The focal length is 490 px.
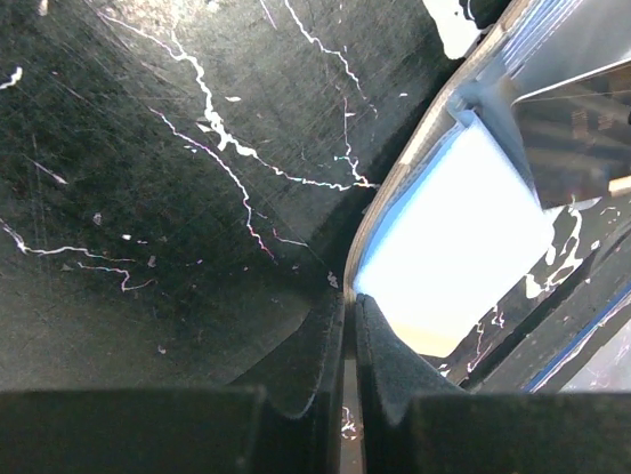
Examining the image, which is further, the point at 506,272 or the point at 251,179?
the point at 506,272

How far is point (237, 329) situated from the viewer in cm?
14.3

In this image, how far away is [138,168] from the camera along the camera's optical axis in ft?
0.336

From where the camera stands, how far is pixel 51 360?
0.116 metres

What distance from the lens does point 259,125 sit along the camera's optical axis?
11.1 cm

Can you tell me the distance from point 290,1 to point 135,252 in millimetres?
63

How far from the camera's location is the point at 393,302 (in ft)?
0.523

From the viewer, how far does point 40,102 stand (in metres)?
0.087

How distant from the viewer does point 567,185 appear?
15.4 centimetres

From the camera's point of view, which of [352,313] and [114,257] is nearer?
[114,257]

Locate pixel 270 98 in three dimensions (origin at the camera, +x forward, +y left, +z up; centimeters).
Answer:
(10.9, 0.9, 3.0)

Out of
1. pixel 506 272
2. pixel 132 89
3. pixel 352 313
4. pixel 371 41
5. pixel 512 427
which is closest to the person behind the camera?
pixel 512 427

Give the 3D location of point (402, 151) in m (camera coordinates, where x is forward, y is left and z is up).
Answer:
(0.138, -0.025, 0.024)

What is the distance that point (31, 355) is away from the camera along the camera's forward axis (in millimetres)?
113

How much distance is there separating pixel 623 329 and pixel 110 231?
39.9 centimetres

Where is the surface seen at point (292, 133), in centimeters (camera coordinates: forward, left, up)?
(11.6, 0.5, 2.4)

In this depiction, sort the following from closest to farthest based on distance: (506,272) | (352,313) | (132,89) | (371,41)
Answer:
1. (132,89)
2. (371,41)
3. (352,313)
4. (506,272)

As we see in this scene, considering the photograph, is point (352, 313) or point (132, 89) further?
point (352, 313)

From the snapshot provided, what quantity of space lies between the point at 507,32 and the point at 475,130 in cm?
2.6

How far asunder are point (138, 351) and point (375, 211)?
0.236 ft

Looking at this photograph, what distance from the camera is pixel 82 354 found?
0.394 ft
